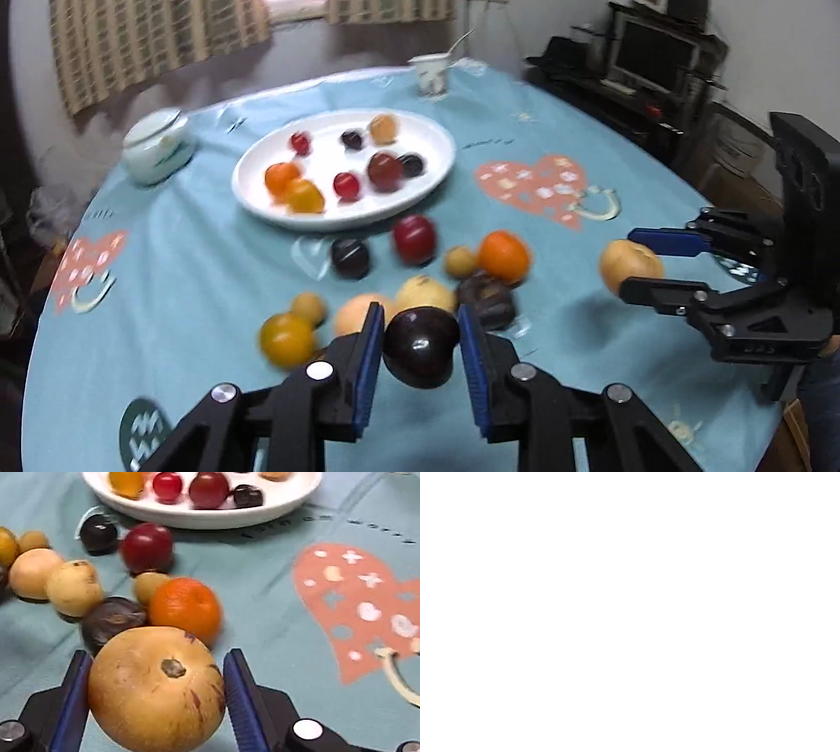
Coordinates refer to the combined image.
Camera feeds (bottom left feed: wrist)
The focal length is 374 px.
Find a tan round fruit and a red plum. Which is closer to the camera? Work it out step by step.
Tan round fruit: at (157, 700), depth ≈ 9.6 cm
Red plum: at (146, 547), depth ≈ 26.9 cm
Compare the depths: 9.6 < 26.9
Answer: tan round fruit
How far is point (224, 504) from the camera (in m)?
0.353
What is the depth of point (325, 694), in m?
0.193
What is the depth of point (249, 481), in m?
0.400
